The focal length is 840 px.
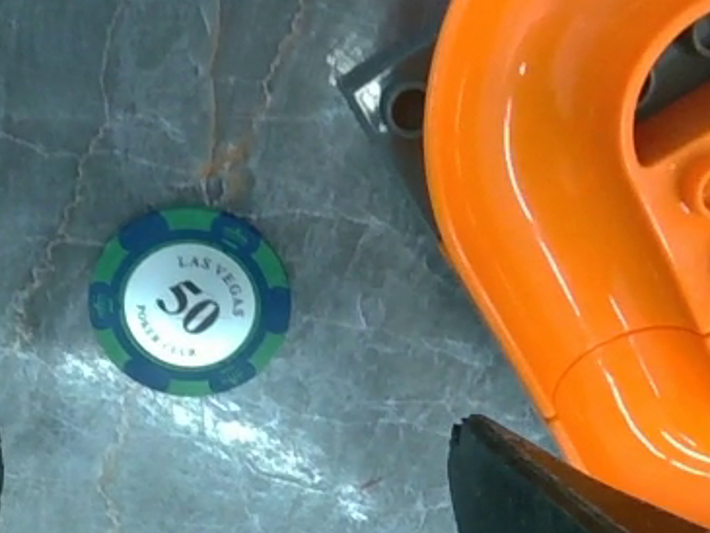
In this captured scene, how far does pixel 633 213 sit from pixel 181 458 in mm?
101

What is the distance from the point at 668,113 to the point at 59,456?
0.134 meters

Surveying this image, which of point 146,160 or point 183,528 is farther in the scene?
point 183,528

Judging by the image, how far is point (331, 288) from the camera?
0.553 feet

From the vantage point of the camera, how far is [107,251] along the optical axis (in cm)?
15.7

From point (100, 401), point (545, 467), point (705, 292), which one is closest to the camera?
point (545, 467)

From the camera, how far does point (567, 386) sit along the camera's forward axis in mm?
152

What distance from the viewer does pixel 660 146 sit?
0.465 feet

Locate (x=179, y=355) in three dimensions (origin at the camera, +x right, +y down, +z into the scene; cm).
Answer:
(-3.5, 1.8, 16.6)

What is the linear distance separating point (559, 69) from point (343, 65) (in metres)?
0.039

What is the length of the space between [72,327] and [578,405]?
0.319 ft

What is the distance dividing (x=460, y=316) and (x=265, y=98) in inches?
2.30

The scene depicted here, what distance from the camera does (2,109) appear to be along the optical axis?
0.488ft

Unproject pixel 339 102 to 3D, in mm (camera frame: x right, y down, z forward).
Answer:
(-3, -30, 157)

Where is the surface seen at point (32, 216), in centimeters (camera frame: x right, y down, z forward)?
(-6.2, -1.0, 15.6)

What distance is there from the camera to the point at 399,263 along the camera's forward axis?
0.169 metres

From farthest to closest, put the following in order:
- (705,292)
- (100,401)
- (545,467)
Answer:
(100,401) → (705,292) → (545,467)

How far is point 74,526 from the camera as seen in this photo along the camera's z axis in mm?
179

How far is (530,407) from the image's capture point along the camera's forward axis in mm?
184

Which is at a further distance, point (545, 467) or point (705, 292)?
point (705, 292)

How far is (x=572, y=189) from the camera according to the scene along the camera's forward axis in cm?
14.0

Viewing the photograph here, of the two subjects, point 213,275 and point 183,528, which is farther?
point 183,528
